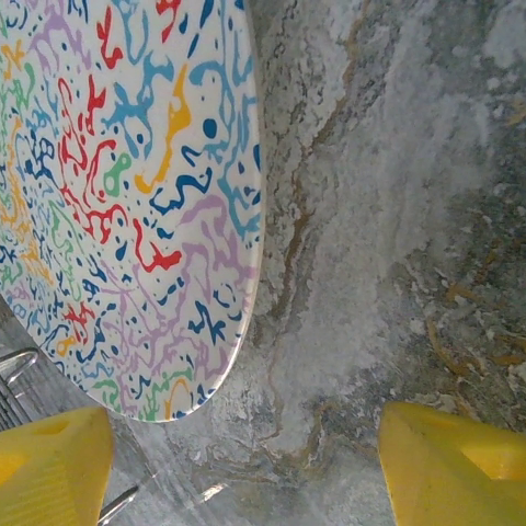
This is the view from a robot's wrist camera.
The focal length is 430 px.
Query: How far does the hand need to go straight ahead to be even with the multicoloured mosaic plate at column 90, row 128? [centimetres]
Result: 7.3cm
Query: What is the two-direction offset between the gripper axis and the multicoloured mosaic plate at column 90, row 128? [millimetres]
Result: 49mm left; 53mm up
